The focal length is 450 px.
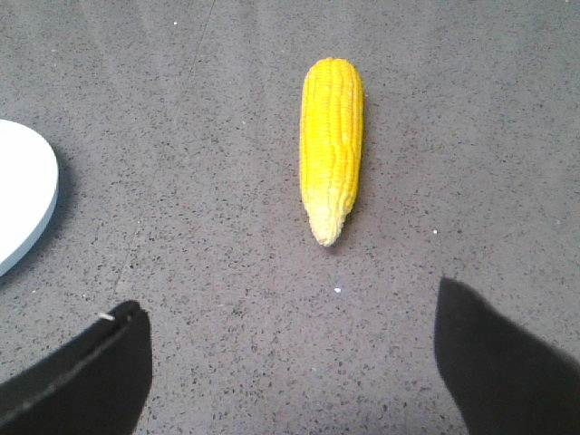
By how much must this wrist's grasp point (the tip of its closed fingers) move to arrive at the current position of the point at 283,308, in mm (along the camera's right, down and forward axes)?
(-6, 34, 173)

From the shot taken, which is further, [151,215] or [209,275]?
[151,215]

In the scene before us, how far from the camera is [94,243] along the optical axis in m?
0.325

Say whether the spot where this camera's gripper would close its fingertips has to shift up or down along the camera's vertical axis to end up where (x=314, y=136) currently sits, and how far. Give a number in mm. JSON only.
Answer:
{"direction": "up", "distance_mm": 84}

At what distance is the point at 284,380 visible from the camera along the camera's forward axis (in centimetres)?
26.2

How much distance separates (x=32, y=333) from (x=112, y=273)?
59mm

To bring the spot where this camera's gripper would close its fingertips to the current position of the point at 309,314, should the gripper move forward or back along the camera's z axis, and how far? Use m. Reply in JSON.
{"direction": "forward", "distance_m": 0.171}

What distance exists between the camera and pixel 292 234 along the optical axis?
0.326 metres

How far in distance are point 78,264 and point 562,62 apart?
0.481m

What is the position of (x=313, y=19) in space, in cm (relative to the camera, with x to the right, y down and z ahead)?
(3.0, -21.5, 51.4)

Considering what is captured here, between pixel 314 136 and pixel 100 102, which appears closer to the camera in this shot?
pixel 314 136

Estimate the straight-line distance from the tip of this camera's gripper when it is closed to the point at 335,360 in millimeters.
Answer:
165

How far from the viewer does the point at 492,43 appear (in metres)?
0.476

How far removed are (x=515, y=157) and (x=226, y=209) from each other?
0.788ft

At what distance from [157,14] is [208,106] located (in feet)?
0.606

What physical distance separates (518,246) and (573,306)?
5.0 centimetres

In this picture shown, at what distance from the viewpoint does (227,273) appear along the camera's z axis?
30.7 centimetres

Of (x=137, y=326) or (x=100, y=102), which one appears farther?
(x=100, y=102)

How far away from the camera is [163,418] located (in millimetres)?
251

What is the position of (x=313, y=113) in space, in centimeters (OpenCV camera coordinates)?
(2.0, -7.2, 34.6)

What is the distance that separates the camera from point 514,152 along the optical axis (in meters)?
0.374

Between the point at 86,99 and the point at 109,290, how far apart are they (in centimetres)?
21.6

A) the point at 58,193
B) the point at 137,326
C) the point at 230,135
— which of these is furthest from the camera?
the point at 230,135

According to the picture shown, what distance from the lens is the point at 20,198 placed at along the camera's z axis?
1.137 ft

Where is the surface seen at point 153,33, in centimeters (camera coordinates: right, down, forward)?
(-14.8, -19.2, 49.9)

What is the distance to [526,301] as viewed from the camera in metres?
0.290

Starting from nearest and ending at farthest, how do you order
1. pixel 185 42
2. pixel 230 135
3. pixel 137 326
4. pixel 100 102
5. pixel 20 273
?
pixel 137 326 → pixel 20 273 → pixel 230 135 → pixel 100 102 → pixel 185 42
